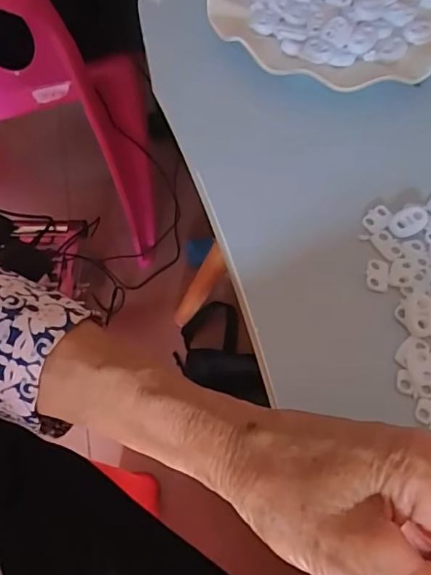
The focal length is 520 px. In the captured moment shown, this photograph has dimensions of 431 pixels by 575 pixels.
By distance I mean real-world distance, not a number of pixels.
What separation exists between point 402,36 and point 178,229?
2.553 ft

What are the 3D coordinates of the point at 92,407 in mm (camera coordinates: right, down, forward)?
(-59, 57, 248)

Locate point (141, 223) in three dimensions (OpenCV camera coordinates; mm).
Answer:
(-150, -129, 1049)

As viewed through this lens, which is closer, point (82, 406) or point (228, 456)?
point (228, 456)

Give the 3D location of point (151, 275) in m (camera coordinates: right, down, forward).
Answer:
(-0.142, -0.027, 1.157)

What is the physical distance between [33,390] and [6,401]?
2.0cm

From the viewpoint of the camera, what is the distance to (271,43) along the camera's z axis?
0.35 m

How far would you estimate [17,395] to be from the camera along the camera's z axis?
26.0cm

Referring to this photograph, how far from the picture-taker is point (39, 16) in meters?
0.65

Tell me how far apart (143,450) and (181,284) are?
38.11 inches

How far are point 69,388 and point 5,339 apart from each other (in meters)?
0.04

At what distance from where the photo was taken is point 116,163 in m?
0.93

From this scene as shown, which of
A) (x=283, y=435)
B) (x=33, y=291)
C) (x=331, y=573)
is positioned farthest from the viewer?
(x=33, y=291)

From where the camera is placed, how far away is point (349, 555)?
0.552 feet

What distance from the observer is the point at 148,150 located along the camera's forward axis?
0.93 meters

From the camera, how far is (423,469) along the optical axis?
0.18 m

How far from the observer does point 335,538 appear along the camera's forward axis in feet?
0.56

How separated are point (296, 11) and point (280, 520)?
1.055 feet

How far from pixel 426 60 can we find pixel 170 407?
0.27m

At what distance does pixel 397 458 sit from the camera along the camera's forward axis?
0.18 m

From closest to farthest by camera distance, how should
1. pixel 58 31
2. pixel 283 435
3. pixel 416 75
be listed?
pixel 283 435, pixel 416 75, pixel 58 31

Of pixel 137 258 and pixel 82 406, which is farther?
pixel 137 258

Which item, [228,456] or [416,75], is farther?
[416,75]
